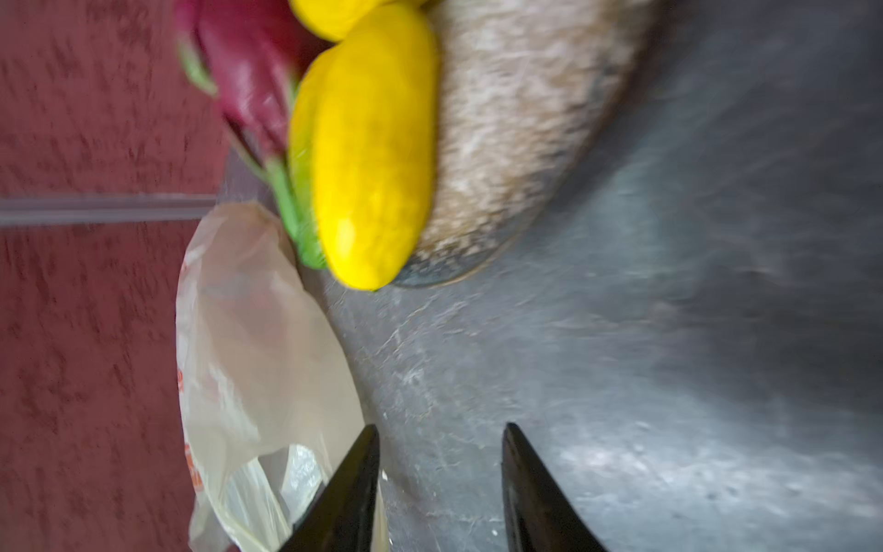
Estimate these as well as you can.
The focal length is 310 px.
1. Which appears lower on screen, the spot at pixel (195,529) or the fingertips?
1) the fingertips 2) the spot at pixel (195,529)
2)
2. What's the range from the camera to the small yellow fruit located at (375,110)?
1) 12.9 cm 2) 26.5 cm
1)
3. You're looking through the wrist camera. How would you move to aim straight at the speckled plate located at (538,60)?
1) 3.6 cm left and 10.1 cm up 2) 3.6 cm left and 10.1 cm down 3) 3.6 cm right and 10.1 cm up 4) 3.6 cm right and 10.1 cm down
3)
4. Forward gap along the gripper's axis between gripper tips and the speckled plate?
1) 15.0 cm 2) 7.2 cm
2)
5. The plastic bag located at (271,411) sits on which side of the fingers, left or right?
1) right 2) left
2)
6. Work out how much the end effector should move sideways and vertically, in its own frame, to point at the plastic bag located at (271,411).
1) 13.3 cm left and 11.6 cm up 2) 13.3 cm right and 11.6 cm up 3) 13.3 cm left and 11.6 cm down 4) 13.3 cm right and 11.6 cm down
3)
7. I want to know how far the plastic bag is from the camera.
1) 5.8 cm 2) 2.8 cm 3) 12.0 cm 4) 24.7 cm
4)
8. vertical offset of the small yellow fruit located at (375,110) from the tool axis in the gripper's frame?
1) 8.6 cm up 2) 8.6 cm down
1)
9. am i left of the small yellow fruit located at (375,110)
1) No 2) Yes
1)
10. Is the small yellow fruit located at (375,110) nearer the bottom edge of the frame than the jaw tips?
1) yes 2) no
2)
